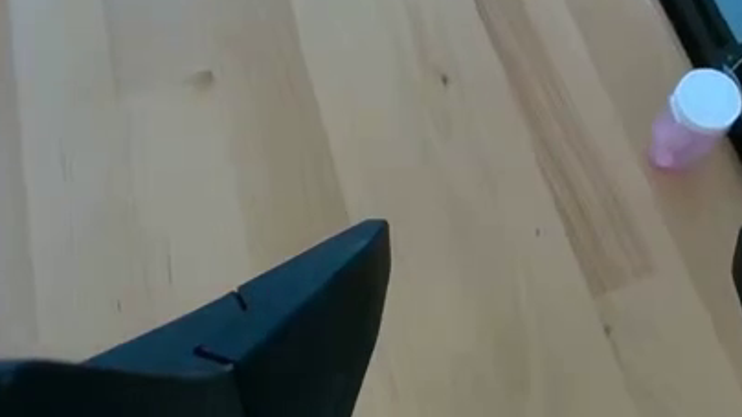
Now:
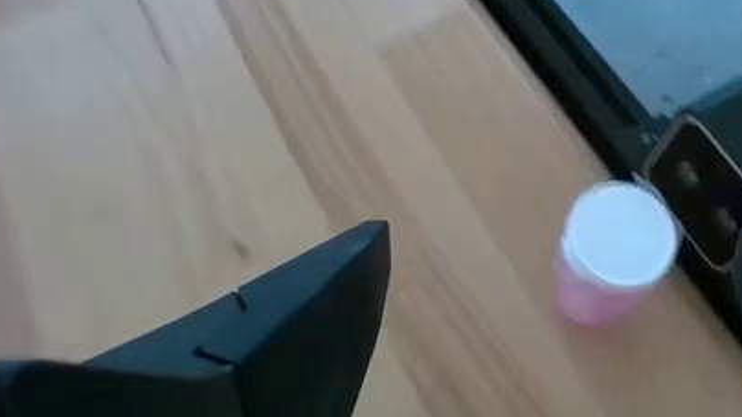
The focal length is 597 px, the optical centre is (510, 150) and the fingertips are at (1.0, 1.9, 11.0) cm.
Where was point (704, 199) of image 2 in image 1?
out of view
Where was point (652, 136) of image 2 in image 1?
[735, 57]
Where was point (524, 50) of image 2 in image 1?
out of view
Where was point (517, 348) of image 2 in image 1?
[617, 176]
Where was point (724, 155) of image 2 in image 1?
out of view
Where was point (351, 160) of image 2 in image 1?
[522, 33]
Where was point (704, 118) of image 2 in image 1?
out of view
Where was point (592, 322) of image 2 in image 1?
[671, 166]
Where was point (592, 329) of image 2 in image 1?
[670, 173]
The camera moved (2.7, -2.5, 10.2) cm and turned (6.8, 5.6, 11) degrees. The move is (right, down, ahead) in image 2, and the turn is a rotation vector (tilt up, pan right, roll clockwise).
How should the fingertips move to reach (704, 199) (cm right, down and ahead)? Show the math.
Match in image 1: out of view, so can't triangulate
Estimated depth ~ 18.4 cm
Right of the camera = (x - centre x) * depth / focal length = (704 - 510) * 18.4 / 597 = 6.0 cm
Down from the camera = (y - centre y) * depth / focal length = (199 - 150) * 18.4 / 597 = 1.5 cm
From the fingertips = (right, down, depth) - fingertips = (6.0, 1.5, 18.4) - (1.0, 1.9, 11.0) = (5.0, -0.4, 7.4) cm
Between the fingers? no
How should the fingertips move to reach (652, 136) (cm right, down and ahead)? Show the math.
Match in image 1: (735, 57)
Lens distortion: small
Without the rotation = (735, 57) rotated by (-6.8, -5.6, -11) degrees = (654, 96)
Disparity in y = 96 - 136 = -40 px
Pixels from centre = 96 - 150 = -54 px
Depth = (focal length * move down - pixels from centre * move ahead) / disparity = (597 * (-2.5) - (-54) * 10.2) / (-40) = (-1492.5 - (-550.8)) / (-40) = -941.7 / (-40) = 23.5 cm
Right of the camera = (x - centre x) * depth / focal length = (652 - 510) * 23.5 / 597 = 5.6 cm
Down from the camera = (y - centre y) * depth / focal length = (136 - 150) * 23.5 / 597 = -0.6 cm
From the fingertips = (right, down, depth) - fingertips = (5.6, -0.6, 23.5) - (1.0, 1.9, 11.0) = (4.6, -2.5, 12.5) cm
Between the fingers? no
